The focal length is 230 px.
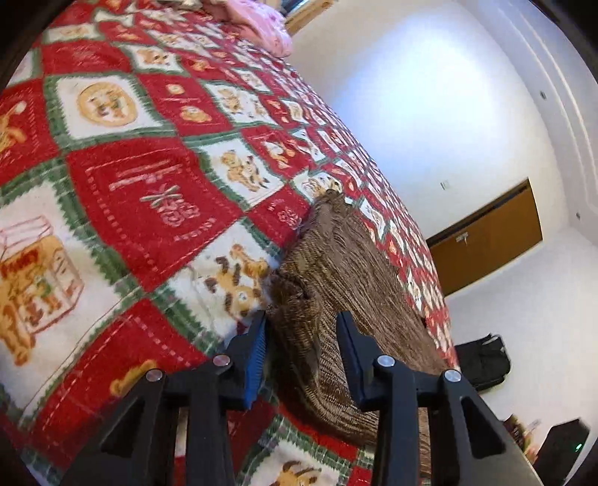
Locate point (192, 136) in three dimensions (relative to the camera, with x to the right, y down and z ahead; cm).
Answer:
(-8.8, -9.9, 15.2)

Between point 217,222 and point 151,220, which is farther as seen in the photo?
point 217,222

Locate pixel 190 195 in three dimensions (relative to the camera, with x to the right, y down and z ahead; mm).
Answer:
(-70, -39, 129)

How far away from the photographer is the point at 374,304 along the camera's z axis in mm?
218

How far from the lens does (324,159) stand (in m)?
0.424

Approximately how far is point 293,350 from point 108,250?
3.95 inches

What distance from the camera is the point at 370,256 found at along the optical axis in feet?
0.844

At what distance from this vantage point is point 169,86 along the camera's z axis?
0.147 meters

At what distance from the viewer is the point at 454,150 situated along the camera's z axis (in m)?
1.721

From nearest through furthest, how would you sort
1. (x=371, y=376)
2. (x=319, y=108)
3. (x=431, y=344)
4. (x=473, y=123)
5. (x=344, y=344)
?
(x=371, y=376) < (x=344, y=344) < (x=431, y=344) < (x=319, y=108) < (x=473, y=123)

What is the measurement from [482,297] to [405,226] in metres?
2.253

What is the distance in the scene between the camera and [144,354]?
0.228ft

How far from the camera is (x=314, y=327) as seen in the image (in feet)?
0.383

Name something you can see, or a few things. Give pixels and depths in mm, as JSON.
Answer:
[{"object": "bunched sweater", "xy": [336, 284], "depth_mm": 169}]

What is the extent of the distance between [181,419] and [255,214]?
0.477 feet

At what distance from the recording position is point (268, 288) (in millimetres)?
140

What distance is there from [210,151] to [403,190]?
232.0 cm

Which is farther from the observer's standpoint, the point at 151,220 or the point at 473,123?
the point at 473,123
